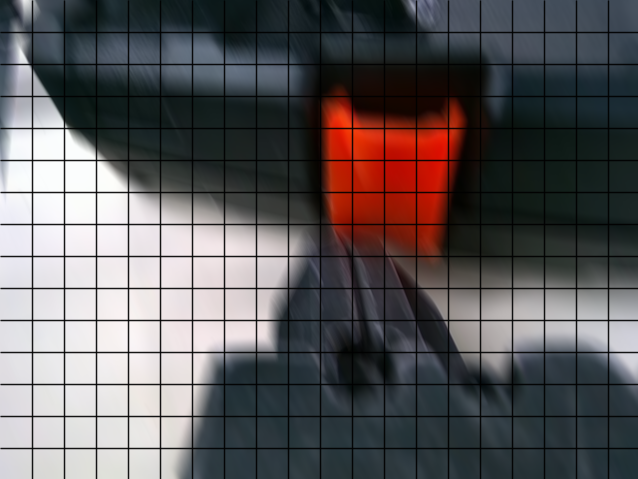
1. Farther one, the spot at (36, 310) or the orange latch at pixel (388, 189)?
spot at (36, 310)
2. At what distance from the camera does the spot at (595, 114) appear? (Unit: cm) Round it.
7
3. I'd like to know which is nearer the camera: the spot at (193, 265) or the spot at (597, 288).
spot at (597, 288)
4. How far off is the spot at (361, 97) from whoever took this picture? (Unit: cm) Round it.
8
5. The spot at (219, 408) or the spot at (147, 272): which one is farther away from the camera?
spot at (147, 272)
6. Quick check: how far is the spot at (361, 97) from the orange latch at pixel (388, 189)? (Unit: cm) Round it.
2
